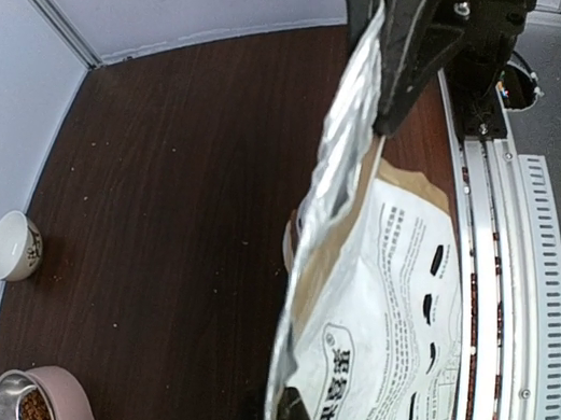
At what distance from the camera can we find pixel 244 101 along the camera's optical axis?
0.527 metres

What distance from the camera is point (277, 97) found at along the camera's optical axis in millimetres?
516

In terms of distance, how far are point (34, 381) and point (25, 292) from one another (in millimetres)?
201

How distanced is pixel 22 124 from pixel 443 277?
2.444 ft

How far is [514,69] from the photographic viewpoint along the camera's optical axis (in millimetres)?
437

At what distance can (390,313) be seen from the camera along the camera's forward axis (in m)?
0.157

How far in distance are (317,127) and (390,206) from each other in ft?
1.062

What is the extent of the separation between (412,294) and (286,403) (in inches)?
4.42

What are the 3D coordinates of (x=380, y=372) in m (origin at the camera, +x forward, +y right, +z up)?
(0.146, 0.045, -0.072)

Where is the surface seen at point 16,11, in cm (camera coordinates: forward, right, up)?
(52.2, -52.7, 40.6)

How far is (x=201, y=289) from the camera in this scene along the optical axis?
1.375ft

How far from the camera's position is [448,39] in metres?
0.116

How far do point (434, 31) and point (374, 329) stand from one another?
4.83 inches

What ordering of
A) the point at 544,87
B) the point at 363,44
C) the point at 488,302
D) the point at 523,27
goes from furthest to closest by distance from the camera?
1. the point at 544,87
2. the point at 488,302
3. the point at 523,27
4. the point at 363,44

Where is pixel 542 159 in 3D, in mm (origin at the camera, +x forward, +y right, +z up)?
(375, 331, 64)

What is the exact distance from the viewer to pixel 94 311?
441 mm

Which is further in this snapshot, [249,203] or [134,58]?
[134,58]

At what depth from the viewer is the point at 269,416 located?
0.071m

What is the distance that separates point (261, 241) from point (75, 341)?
0.301 meters

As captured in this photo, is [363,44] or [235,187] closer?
[363,44]

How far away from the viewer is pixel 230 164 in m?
0.484

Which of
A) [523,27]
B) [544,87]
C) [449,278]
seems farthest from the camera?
[544,87]

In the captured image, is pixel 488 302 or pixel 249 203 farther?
pixel 249 203
